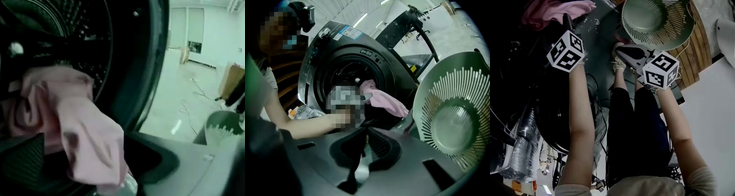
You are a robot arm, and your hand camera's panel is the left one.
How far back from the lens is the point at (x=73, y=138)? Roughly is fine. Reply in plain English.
The distance from the camera to the point at (x=73, y=138) is 11 centimeters.
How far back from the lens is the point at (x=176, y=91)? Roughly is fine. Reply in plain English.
The distance from the camera to the point at (x=176, y=91) is 177 centimeters.
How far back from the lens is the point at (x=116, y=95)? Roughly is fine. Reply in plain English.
The distance from the camera to the point at (x=116, y=95) is 21 centimeters.
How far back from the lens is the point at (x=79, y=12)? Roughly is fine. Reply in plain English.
The distance from the camera to the point at (x=79, y=12) is 26 centimeters.
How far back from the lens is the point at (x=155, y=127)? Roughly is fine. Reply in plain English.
The distance from the camera to the point at (x=155, y=127) is 105 centimeters.
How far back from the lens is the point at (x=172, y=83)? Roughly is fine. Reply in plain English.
The distance from the camera to the point at (x=172, y=83) is 207 centimeters.
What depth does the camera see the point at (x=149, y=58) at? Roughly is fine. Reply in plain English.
From where the picture was taken, the point at (x=149, y=58) is about 17 centimeters away.
